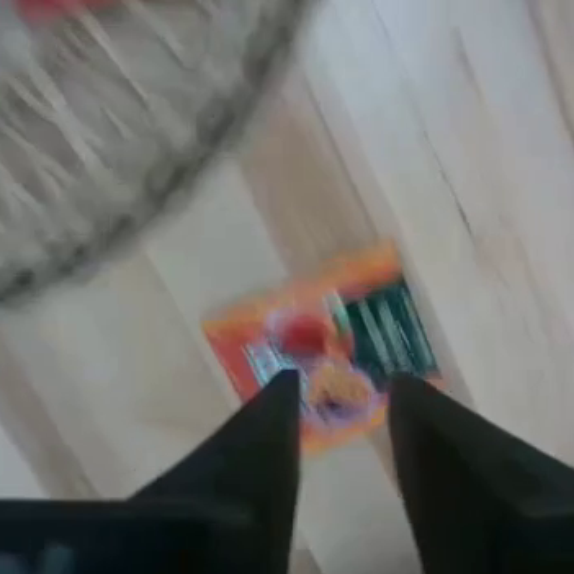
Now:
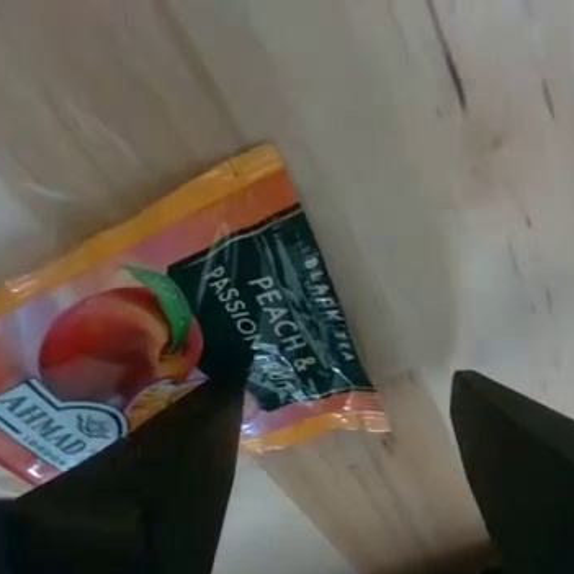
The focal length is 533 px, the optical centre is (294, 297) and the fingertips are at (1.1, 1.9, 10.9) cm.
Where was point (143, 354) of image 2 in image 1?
[323, 338]
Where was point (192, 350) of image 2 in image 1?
[348, 345]
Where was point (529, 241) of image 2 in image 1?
[509, 296]
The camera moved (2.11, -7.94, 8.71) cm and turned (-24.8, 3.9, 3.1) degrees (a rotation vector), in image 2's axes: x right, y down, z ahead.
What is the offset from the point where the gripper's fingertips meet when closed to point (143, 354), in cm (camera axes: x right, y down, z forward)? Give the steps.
Same point in image 1: (323, 338)
Lens distortion: small
Corrected for the turn = (323, 338) rotated by (24.8, -3.9, -3.1) degrees = (283, 98)
Parallax in y = 98 − 354 = -256 px
Pixels from centre = 98 − 297 = -199 px
Depth = (focal length × move down − pixels from centre × move ahead) / parallax = (533 × (-7.94) − (-199) × 8.71) / (-256) = (-4232.02 − (-1733.29)) / (-256) = -2498.73 / (-256) = 9.8 cm
Right of the camera = (x − centre x) × depth / focal length = (143 − 294) × 9.8 / 533 = -2.8 cm
Down from the camera = (y − centre y) × depth / focal length = (354 − 297) × 9.8 / 533 = 1.0 cm
Offset = (right, down, depth) − fingertips = (-2.8, 1.0, 9.8) − (1.1, 1.9, 10.9) = (-3.9, -0.9, -1.1) cm
Between the fingers? maybe
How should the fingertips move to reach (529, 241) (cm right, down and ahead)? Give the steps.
Same point in image 1: (509, 296)
Lens distortion: small
Corrected for the turn = (509, 296) rotated by (24.8, -3.9, -3.1) degrees = (481, 41)
Parallax in y = 41 − 241 = -200 px
Pixels from centre = 41 − 297 = -256 px
Depth = (focal length × move down − pixels from centre × move ahead) / parallax = (533 × (-7.94) − (-256) × 8.71) / (-200) = (-4232.02 − (-2229.76)) / (-200) = -2002.26 / (-200) = 10.0 cm
Right of the camera = (x − centre x) × depth / focal length = (529 − 294) × 10.0 / 533 = 4.4 cm
Down from the camera = (y − centre y) × depth / focal length = (241 − 297) × 10.0 / 533 = -1.1 cm
Offset = (right, down, depth) − fingertips = (4.4, -1.1, 10.0) − (1.1, 1.9, 10.9) = (3.3, -3.0, -0.9) cm
Between the fingers? no
